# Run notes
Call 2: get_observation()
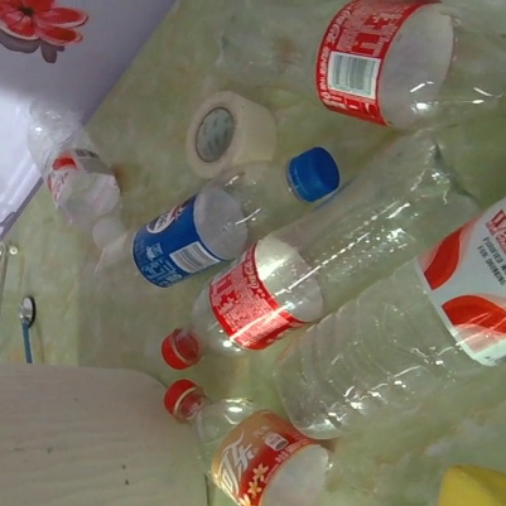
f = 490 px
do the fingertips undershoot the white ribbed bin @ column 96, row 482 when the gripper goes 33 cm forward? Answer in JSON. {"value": false}
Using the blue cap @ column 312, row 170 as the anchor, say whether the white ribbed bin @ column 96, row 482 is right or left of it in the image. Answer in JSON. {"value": "left"}
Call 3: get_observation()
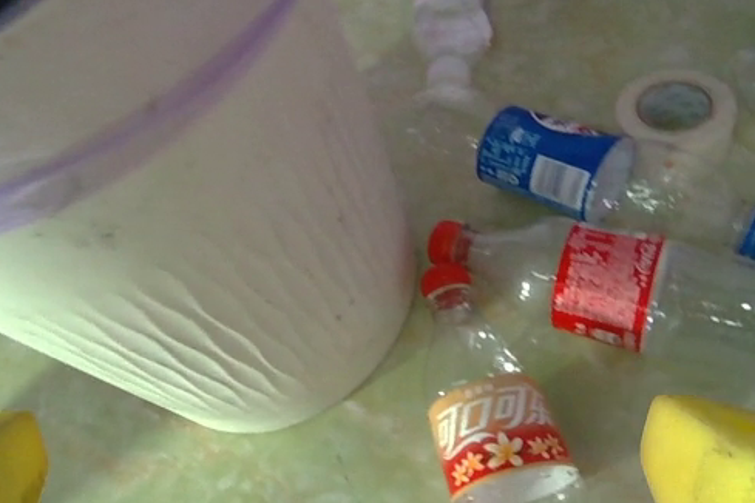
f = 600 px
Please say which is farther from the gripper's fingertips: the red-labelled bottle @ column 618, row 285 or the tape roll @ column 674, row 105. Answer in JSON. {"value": "tape roll"}
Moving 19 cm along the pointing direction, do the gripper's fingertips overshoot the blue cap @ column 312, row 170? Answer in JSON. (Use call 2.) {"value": false}
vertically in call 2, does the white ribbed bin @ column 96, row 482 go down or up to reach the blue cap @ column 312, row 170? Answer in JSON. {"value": "up"}
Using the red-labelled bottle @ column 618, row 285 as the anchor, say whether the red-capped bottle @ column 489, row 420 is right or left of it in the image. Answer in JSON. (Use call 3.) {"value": "left"}
